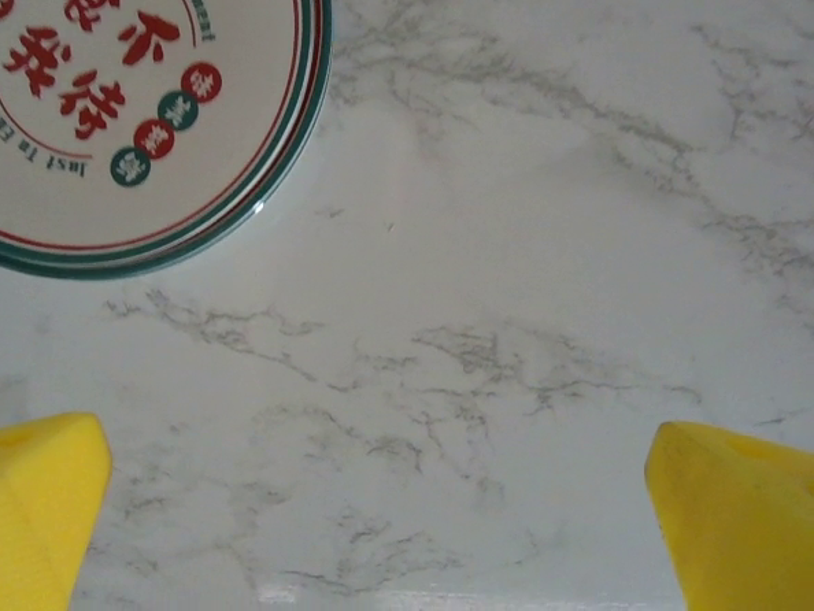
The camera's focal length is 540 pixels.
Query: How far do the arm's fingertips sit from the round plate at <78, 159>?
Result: 187 millimeters.
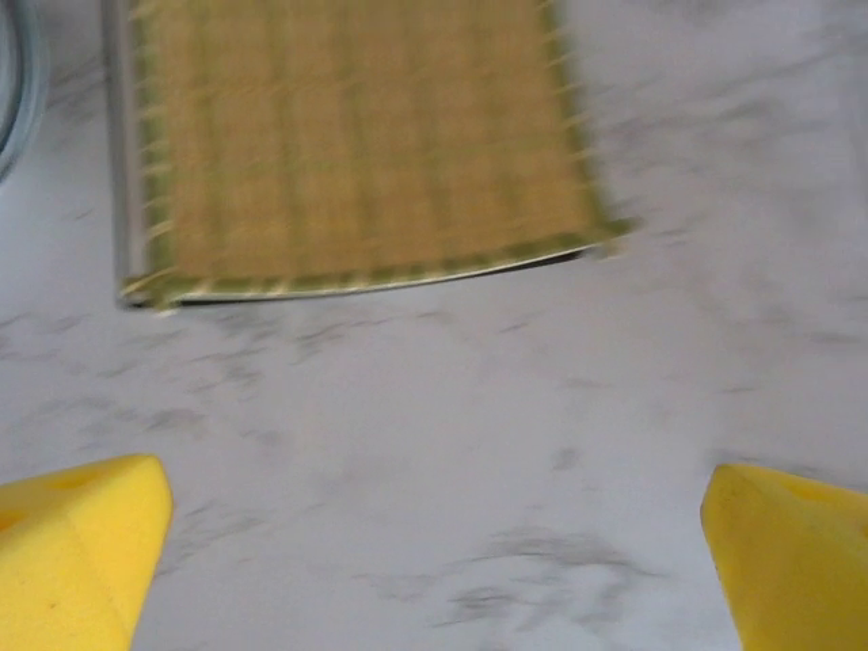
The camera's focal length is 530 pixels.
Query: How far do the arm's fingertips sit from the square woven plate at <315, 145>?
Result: 205 millimeters.
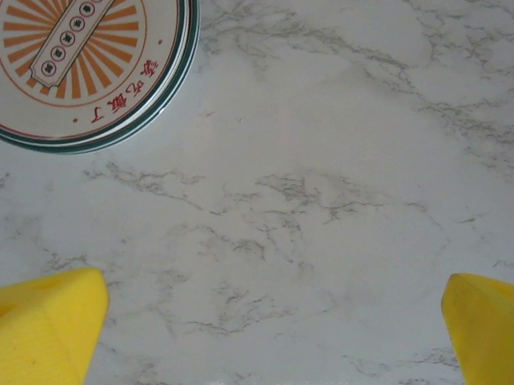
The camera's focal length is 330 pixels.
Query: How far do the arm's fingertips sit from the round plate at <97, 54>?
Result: 227 millimeters.
